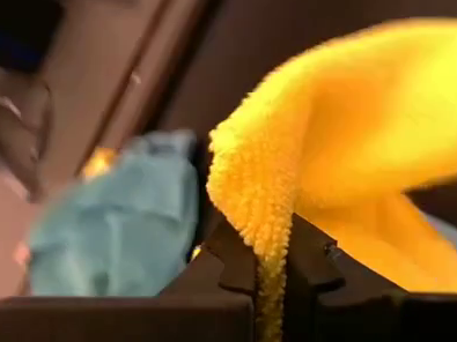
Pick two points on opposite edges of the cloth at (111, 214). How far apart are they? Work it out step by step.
Real span ≈ 17.4 cm
Endpoints: (46, 214), (197, 214)
Span in the image = 197 - 46 = 151 px
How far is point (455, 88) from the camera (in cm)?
13.2
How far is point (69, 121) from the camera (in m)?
1.951
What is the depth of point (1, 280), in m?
1.900
